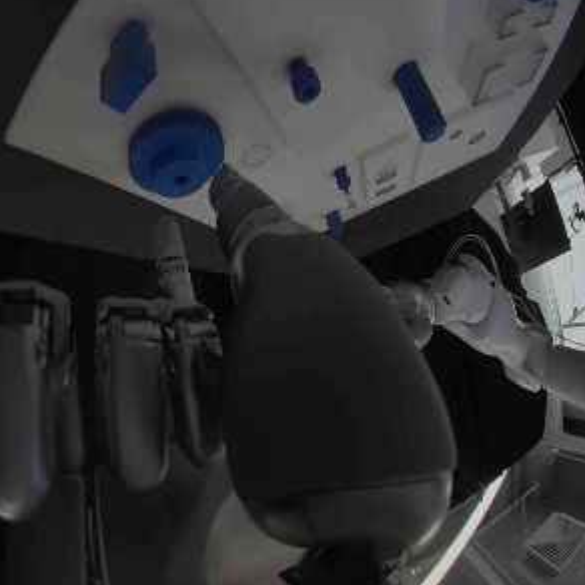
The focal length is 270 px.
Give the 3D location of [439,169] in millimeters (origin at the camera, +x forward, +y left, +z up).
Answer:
(334, -206, 128)

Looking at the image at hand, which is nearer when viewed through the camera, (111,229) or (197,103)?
(197,103)

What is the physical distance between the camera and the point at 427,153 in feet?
0.872

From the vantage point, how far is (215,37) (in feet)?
0.310

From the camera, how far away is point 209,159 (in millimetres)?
151

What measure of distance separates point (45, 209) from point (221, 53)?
6.27 inches

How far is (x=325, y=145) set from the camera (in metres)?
0.184

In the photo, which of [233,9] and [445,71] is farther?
[445,71]

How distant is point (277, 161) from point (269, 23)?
0.120 meters

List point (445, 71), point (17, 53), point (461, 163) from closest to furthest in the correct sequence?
point (17, 53)
point (445, 71)
point (461, 163)

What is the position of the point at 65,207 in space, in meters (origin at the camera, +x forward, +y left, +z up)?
(0.148, 0.166, 0.050)

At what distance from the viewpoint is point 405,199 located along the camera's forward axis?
16.77 inches

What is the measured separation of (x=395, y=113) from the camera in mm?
196

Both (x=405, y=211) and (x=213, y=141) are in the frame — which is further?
(x=405, y=211)

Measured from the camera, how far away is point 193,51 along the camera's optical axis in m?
0.096

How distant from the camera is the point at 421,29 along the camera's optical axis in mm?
109

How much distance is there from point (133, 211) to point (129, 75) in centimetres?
14.7

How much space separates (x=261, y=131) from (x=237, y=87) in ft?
0.136

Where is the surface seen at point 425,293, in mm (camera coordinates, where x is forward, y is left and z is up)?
(440, -227, -4)

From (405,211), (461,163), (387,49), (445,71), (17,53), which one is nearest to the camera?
(17,53)

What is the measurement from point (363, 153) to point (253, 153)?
113 millimetres

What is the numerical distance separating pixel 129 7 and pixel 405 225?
62.8 cm

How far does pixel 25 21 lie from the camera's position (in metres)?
0.046
